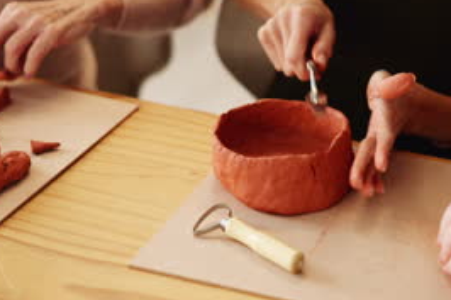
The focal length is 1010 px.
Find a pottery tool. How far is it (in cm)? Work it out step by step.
Pixel: (251, 239)
Endpoints: (202, 214), (302, 263)
Apparent size = √((302 - 202)² + (263 - 214)²) = 111 px
Real size ≈ 11.4 cm
Depth = focal length · real size / apparent size = 1010 · 11.4 / 111 = 103.7 cm
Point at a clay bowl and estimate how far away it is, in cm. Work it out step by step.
Pixel: (283, 156)
Endpoints: (214, 146), (350, 165)
Apparent size = √((350 - 214)² + (165 - 146)²) = 137 px
Real size ≈ 14.9 cm
Depth = focal length · real size / apparent size = 1010 · 14.9 / 137 = 109.8 cm
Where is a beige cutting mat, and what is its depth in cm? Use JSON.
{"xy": [382, 260], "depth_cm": 104.3}
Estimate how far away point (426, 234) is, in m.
1.079
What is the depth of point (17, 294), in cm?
100.8
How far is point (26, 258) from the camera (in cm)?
105.1
